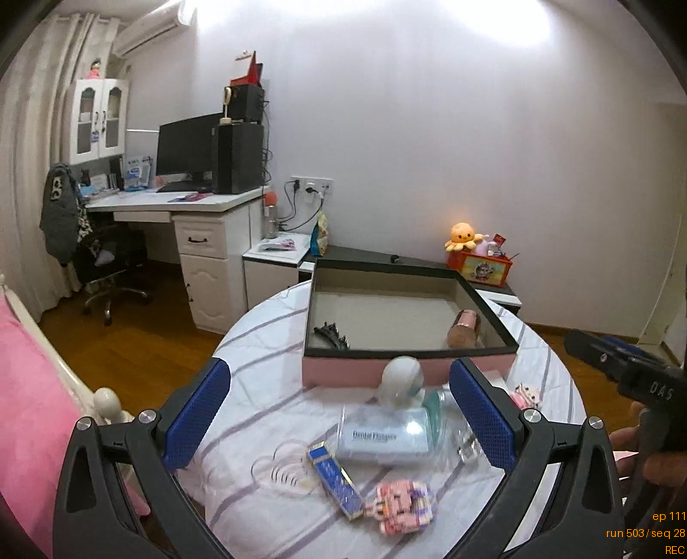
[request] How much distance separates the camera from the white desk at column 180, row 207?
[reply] The estimated depth of the white desk at column 180, row 207 from the camera is 103.7 centimetres.
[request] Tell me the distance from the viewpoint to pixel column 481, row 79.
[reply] Seen from the camera, pixel column 481, row 79 lies at a depth of 98.2 centimetres.
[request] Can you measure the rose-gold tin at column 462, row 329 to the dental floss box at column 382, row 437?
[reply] Going straight from the rose-gold tin at column 462, row 329 to the dental floss box at column 382, row 437 covers 22.1 centimetres.
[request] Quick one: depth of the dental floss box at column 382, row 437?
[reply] In this image, the depth of the dental floss box at column 382, row 437 is roughly 20.5 centimetres.
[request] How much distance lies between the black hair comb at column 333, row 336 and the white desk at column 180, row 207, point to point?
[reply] The 3D distance between the black hair comb at column 333, row 336 and the white desk at column 180, row 207 comes to 107.5 centimetres.
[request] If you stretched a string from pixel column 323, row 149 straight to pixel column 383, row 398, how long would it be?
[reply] Taking depth into account, pixel column 323, row 149 and pixel column 383, row 398 are 139.2 centimetres apart.
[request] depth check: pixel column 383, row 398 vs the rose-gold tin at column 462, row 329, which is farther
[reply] In this photo, of pixel column 383, row 398 and the rose-gold tin at column 462, row 329, the more distant one is the rose-gold tin at column 462, row 329.
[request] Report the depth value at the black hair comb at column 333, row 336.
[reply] The distance from the camera to the black hair comb at column 333, row 336 comes out to 35.8 centimetres.
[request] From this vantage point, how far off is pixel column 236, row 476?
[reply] From the viewpoint of this photo, pixel column 236, row 476 is 17.7 centimetres away.
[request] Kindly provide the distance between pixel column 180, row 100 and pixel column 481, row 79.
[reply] Measured in 3D, the distance from pixel column 180, row 100 to pixel column 481, row 79 is 193.4 centimetres.
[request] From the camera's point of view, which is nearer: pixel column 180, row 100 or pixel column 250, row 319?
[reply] The nearer to the camera, of pixel column 180, row 100 and pixel column 250, row 319, is pixel column 250, row 319.
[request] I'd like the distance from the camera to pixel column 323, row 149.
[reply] Pixel column 323, row 149 sits 134.1 centimetres from the camera.
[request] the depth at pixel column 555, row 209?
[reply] Pixel column 555, row 209 appears at a camera distance of 119.9 centimetres.
